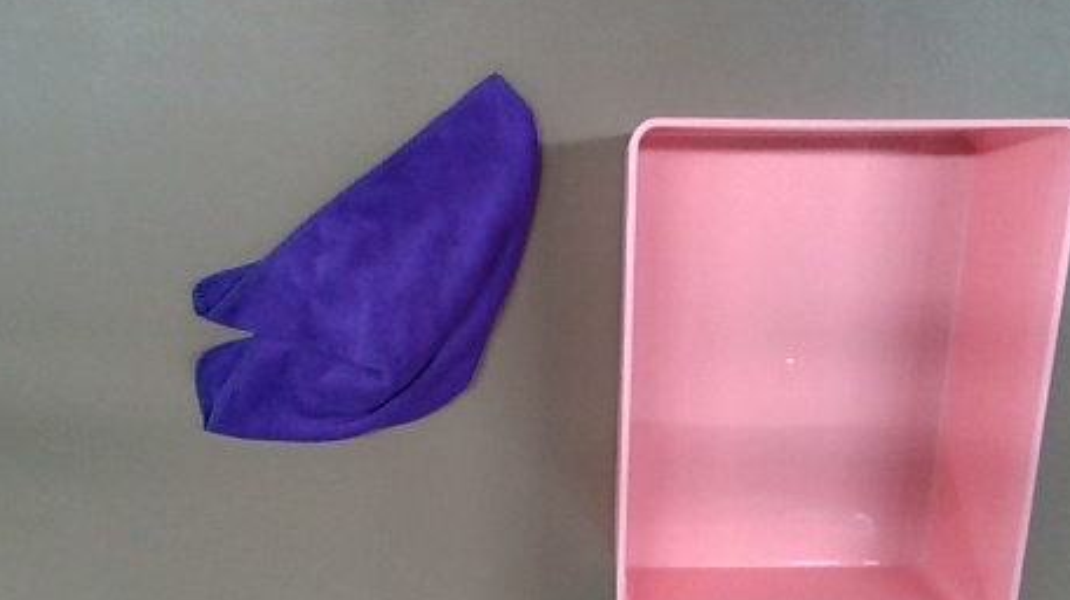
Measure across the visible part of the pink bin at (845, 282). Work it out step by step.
Actual size ≈ 24.9 cm
Edge pixels: (622, 390), (1047, 390)
Size in pixels = 1047 − 622 = 425 px
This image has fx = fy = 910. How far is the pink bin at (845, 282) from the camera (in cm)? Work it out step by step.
Depth = focal length × actual size / size in pixels = 910 × 24.9 / 425 = 53.3 cm
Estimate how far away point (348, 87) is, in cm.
56.9
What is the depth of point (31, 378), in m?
0.62
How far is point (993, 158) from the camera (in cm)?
55.2
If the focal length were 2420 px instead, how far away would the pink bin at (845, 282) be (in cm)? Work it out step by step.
Depth = focal length × actual size / size in pixels = 2420 × 24.9 / 425 = 141.8 cm
